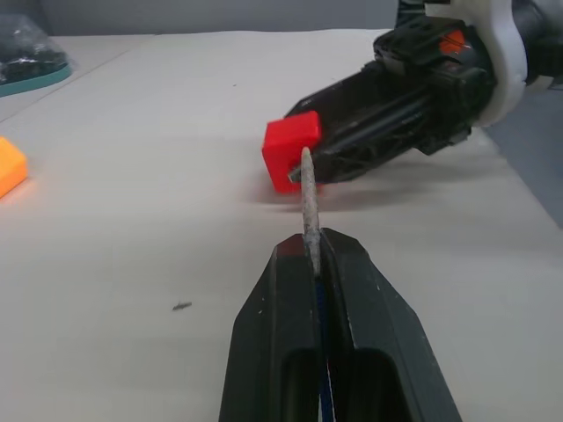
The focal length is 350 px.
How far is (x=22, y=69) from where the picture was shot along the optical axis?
369 millimetres

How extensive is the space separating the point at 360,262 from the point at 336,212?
0.104m

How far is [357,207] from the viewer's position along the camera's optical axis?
0.180m

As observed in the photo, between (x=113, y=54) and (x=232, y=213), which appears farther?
(x=113, y=54)

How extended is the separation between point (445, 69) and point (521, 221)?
0.274 ft

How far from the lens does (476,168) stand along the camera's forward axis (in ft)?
0.677

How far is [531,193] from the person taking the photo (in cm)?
18.6

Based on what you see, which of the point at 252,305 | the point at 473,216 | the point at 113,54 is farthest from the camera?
the point at 113,54

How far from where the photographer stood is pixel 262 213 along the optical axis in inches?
7.06

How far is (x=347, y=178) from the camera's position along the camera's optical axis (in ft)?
0.550

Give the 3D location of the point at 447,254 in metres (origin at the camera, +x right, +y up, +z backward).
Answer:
(0.074, -0.020, -0.153)

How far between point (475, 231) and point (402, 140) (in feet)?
0.184

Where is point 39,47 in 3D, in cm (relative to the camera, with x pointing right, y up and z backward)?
(-27.5, 18.4, -39.3)

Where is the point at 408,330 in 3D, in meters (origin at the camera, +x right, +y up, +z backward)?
(0.023, -0.022, -0.062)

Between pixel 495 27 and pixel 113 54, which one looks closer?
pixel 495 27

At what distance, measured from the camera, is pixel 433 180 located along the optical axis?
0.197m

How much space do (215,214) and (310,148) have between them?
0.059 m

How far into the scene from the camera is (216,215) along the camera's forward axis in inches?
7.06

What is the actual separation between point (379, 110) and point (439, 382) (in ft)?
0.424

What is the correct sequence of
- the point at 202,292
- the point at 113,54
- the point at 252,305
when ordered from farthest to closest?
the point at 113,54 → the point at 202,292 → the point at 252,305

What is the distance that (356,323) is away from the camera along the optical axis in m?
0.062

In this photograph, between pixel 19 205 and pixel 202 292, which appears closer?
pixel 202 292
